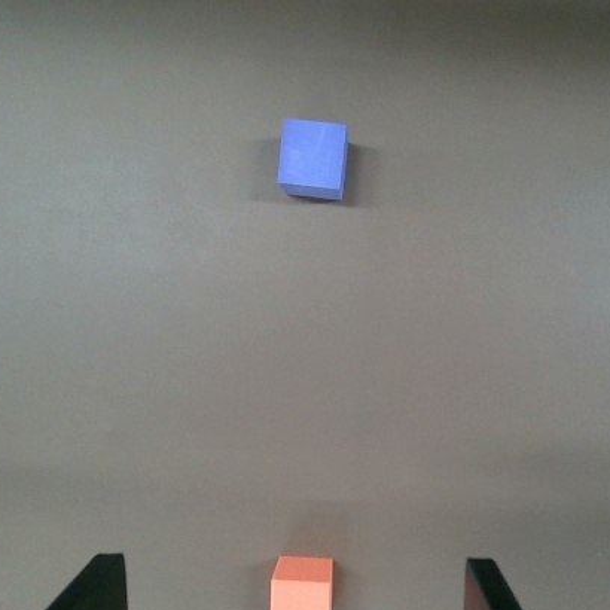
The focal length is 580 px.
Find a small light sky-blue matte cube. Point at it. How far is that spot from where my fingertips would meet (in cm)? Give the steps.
Where the fingertips would meet: pixel (300, 569), depth ~ 16.4 cm
Small light sky-blue matte cube: pixel (313, 156), depth ~ 54.1 cm
Ahead = object depth - fingertip depth = 54.1 - 16.4 = 37.7 cm
Right of the fingertips ~ -1.3 cm
Down from the fingertips ~ -25.0 cm
Total distance = sqrt(ahead**2 + right**2 + down**2) = sqrt(37.7**2 + (-1.3)**2 + (-25.0)**2) = 45.3 cm
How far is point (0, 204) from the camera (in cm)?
61.4
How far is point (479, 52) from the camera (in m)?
0.582
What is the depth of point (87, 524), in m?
0.648
